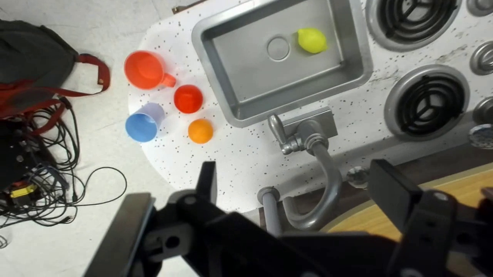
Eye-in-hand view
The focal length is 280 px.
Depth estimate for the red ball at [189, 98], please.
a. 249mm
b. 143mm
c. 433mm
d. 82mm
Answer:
c
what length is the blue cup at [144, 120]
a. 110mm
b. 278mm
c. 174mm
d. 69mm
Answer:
d
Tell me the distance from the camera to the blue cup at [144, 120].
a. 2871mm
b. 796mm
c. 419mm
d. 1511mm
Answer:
c
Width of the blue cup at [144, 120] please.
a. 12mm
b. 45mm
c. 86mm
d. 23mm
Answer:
b
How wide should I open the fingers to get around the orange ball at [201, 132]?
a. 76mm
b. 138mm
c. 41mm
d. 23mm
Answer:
c
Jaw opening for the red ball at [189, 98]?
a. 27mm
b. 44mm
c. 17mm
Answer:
b
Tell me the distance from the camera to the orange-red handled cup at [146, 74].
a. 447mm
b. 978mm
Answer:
a
